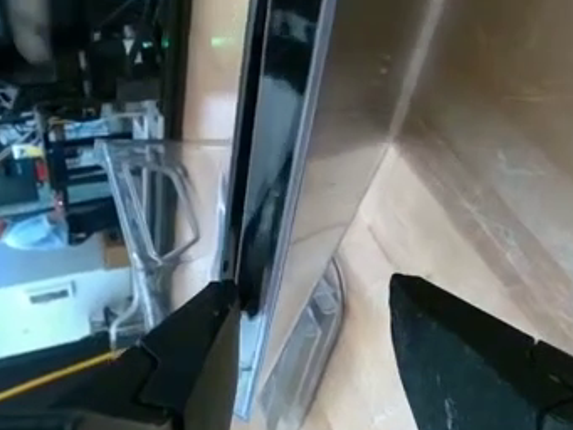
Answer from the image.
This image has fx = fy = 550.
point 108,86 or point 352,412 nearer camera: Point 352,412
point 27,229 or point 217,288 nearer camera: Point 217,288
point 525,304 or point 59,291 nearer camera: Point 525,304
measured depth of point 27,308: 365.3 centimetres
